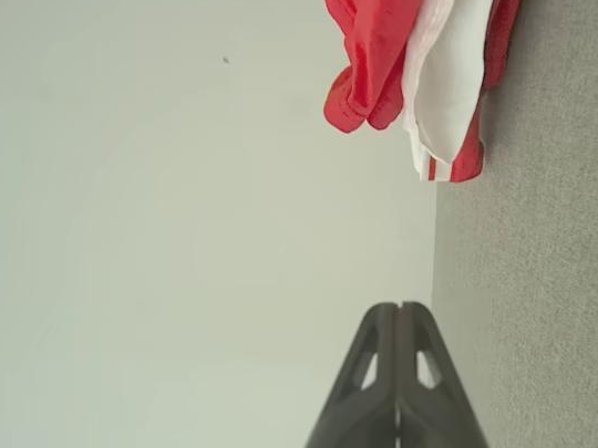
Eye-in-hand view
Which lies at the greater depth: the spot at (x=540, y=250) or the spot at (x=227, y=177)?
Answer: the spot at (x=227, y=177)
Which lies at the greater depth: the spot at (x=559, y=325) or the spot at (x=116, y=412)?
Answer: the spot at (x=116, y=412)
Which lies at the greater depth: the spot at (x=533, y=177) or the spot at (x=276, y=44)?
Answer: the spot at (x=276, y=44)
